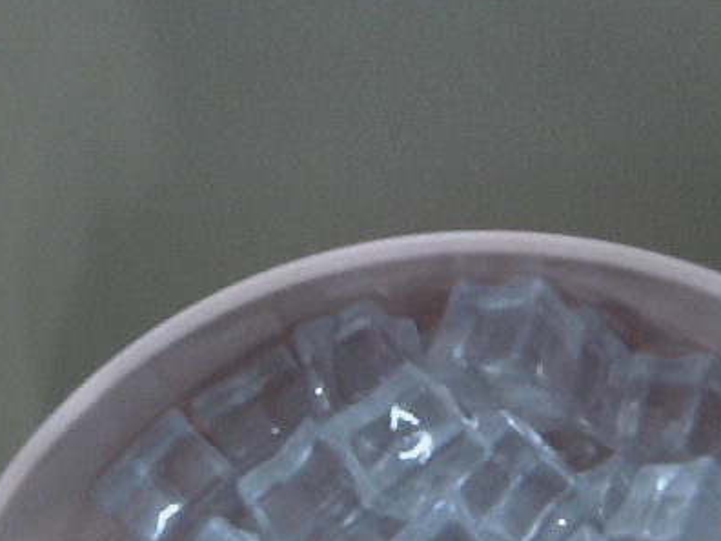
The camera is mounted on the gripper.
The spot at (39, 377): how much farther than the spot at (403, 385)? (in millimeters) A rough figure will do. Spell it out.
fifty-eight millimetres
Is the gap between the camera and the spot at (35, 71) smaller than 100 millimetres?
no
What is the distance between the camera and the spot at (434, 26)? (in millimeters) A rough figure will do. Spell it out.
two hundred twenty-seven millimetres
